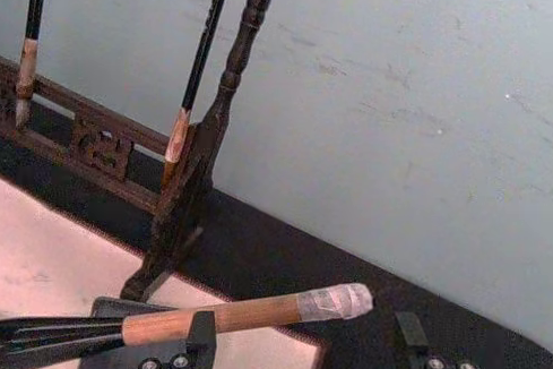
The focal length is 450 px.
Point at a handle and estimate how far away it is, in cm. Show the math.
Location: (344, 300)
Edge pixels: (122, 329), (372, 298)
Apparent size = sqrt((372 - 122)**2 + (329 - 298)**2) = 252 px
Actual size ~ 11.4 cm
Depth = focal length * actual size / apparent size = 450 * 11.4 / 252 = 20.4 cm
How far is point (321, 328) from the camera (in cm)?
35.8
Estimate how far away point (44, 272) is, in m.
0.305
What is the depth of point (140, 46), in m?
0.466
